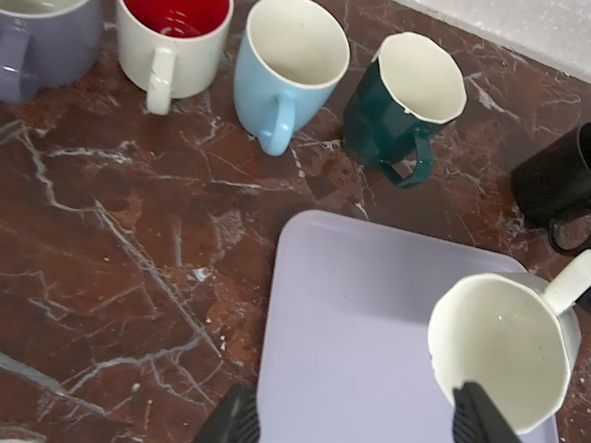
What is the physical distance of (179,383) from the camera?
342 millimetres

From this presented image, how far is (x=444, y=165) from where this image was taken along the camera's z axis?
47.9 cm

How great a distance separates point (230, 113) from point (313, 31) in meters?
0.105

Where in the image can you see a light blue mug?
[289,65]

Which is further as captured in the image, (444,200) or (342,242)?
(444,200)

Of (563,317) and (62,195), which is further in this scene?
(62,195)

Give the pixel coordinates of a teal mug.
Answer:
(410, 107)

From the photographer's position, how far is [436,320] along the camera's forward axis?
287 mm

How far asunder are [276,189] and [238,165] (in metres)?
0.038

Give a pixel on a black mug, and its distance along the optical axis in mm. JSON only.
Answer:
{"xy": [568, 176], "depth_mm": 427}

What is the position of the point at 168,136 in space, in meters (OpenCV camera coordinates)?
(-0.104, -0.070, 0.393)

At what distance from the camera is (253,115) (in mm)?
381

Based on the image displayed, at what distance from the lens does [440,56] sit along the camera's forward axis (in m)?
0.368

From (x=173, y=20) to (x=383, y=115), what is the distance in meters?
0.206

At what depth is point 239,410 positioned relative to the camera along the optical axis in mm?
92

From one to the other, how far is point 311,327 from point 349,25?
1.044ft

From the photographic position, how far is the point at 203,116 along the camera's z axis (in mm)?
408

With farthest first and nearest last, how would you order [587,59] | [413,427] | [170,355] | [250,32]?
[587,59], [413,427], [170,355], [250,32]

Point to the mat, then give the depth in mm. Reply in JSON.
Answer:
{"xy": [341, 309], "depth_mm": 388}

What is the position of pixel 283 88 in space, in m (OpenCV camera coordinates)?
(-0.008, -0.092, 0.324)

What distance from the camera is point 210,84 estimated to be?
1.372ft
